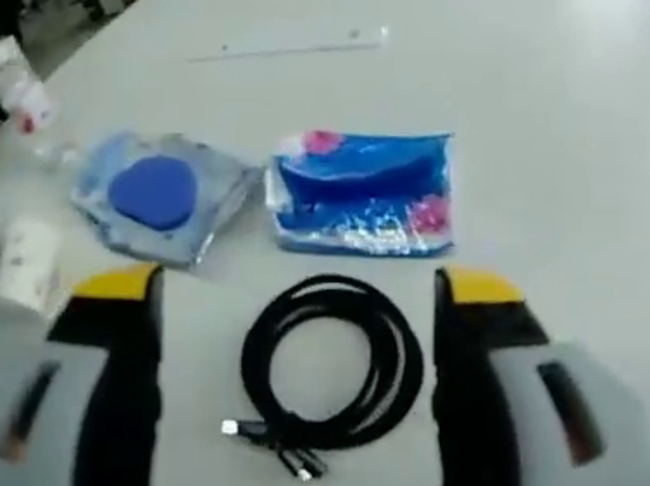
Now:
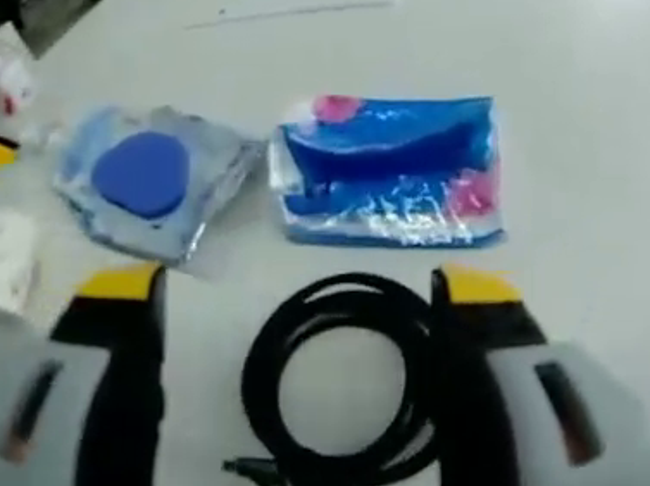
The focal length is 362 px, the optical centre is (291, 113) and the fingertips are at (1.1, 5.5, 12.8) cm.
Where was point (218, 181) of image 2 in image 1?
[222, 200]
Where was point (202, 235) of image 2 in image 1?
[210, 244]
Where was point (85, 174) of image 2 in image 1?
[102, 191]
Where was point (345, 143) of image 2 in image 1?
[328, 172]
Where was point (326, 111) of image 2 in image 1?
[314, 144]
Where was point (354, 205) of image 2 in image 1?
[333, 222]
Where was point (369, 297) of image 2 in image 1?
[345, 294]
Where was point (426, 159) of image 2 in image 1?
[393, 186]
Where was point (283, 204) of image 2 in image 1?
[276, 220]
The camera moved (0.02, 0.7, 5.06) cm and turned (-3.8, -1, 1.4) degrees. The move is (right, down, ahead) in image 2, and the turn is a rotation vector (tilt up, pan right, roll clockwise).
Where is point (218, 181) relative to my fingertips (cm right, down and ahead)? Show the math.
Match in image 1: (222, 200)
Lens distortion: small
Without the rotation = (222, 200) rotated by (3.8, 1, -1.4) degrees = (231, 176)
Shift in x = 231 - 218 = 13 px
Pixels from centre = 231 - 291 = -60 px
Depth = (focal length × move right - pixels from centre × move ahead) / shift = (362 × 0.02 - (-60) × 5.06) / 13 = (7.24 - (-303.6)) / 13 = 310.84 / 13 = 23.9 cm
Right of the camera ≈ -5.0 cm
Down from the camera ≈ 4.6 cm
From the fingertips = (right, down, depth) - fingertips = (-5.0, 4.6, 23.9) - (1.1, 5.5, 12.8) = (-6.1, -0.9, 11.1) cm
Between the fingers? no
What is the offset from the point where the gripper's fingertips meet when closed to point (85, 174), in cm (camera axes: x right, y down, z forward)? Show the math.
Match in image 1: (102, 191)
Lens distortion: too large to triangulate
Depth ≈ 29.3 cm
Right of the camera ≈ -19.1 cm
Down from the camera ≈ 5.7 cm
From the fingertips = (right, down, depth) - fingertips = (-19.1, 5.7, 29.3) - (1.1, 5.5, 12.8) = (-20.2, 0.2, 16.5) cm
Between the fingers? no
